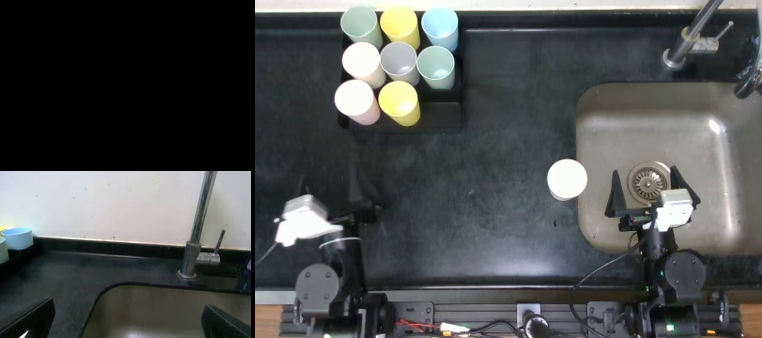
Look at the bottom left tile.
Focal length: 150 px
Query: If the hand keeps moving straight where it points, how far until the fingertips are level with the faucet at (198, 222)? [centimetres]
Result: About 27.7 centimetres along the axis.
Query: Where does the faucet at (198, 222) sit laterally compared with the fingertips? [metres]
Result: My estimate is 0.157 metres to the right.
